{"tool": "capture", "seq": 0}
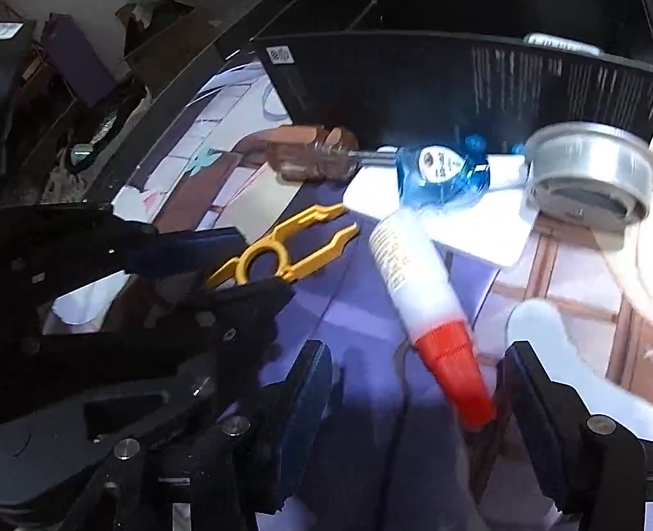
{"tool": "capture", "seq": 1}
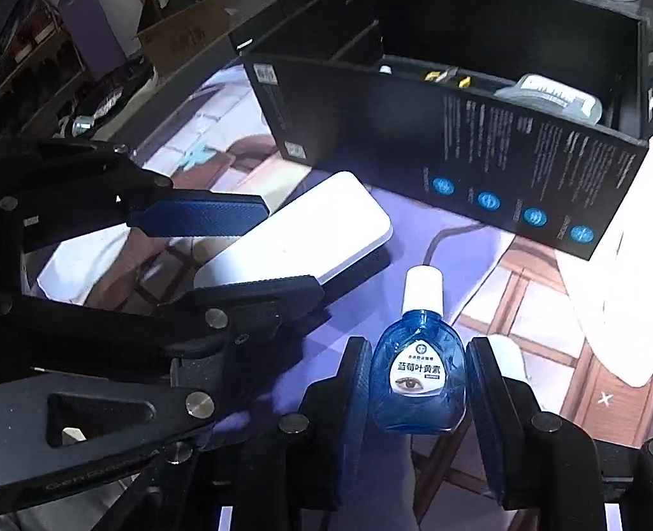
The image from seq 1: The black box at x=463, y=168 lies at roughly 14.7cm from the camera.
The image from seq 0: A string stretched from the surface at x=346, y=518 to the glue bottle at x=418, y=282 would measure 9.2cm.
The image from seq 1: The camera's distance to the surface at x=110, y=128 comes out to 65.7cm.
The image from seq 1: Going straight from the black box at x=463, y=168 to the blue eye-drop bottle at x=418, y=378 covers 8.7cm.
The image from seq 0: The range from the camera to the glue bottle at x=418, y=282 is 13.1cm.
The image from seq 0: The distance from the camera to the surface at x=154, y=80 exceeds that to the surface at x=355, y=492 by 115.8cm.
